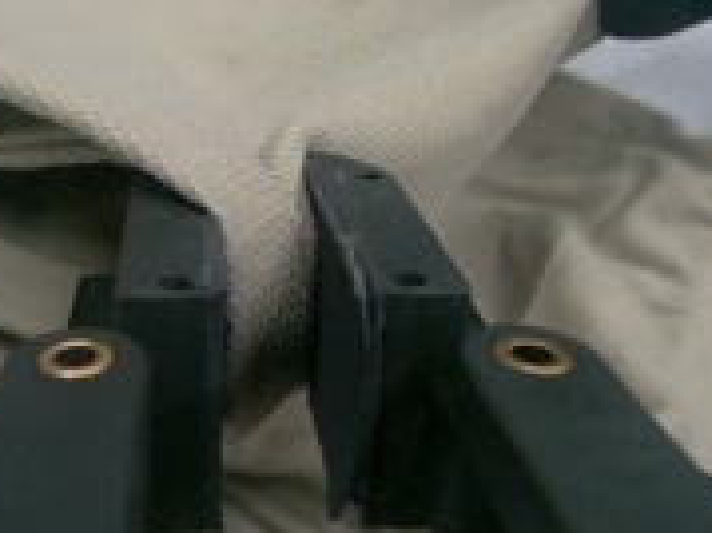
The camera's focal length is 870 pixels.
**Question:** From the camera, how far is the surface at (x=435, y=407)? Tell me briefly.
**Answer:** It's roughly 8.4 centimeters from the lens.

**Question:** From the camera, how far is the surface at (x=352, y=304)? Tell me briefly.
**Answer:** It's roughly 8.9 centimeters from the lens.

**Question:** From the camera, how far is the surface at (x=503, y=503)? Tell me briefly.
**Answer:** It's roughly 7.0 centimeters from the lens.

